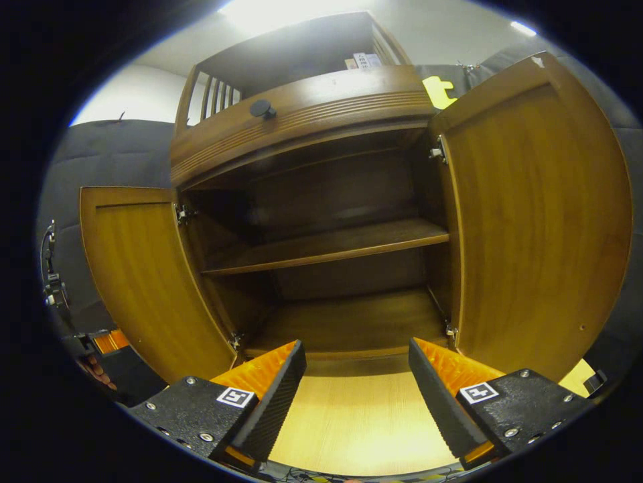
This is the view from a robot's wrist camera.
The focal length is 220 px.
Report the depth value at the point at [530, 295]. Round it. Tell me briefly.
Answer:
The range from the camera to the point at [530, 295] is 13 cm.
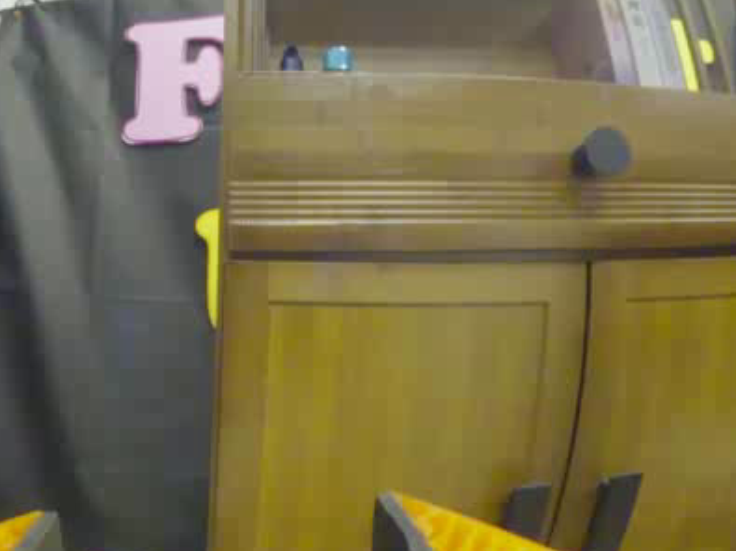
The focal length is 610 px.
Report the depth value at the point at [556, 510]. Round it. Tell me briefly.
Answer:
The range from the camera to the point at [556, 510] is 44 cm.
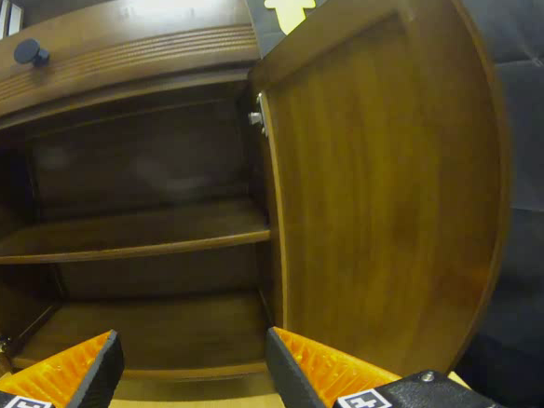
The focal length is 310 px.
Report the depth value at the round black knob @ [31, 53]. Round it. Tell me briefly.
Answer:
The range from the camera to the round black knob @ [31, 53] is 23 cm.
